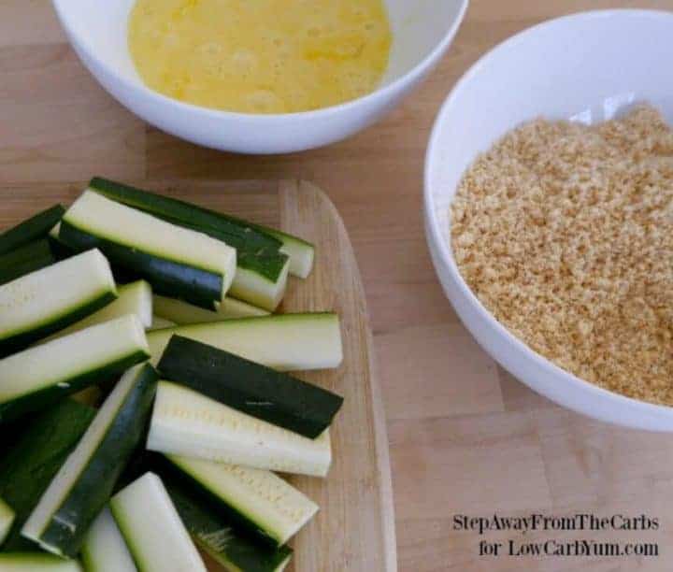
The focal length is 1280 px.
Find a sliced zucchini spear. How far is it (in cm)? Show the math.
Position in the image: (214, 223)
Edge pixels: (91, 182), (313, 257)
Size in pixels = sqrt((313 - 91)^2 + (257 - 182)^2) = 234 px
Actual size ≈ 9.1 cm
Depth = focal length * actual size / size in pixels = 1280 * 9.1 / 234 = 49.8 cm
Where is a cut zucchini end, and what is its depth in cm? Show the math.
Position in the image: (260, 288)
Edge pixels: (230, 288), (286, 289)
Size in pixels = sqrt((286 - 230)^2 + (289 - 288)^2) = 56 px
Actual size ≈ 2.2 cm
Depth = focal length * actual size / size in pixels = 1280 * 2.2 / 56 = 50.3 cm
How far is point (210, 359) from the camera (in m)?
0.462
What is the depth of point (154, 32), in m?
0.547
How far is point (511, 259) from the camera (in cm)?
49.3
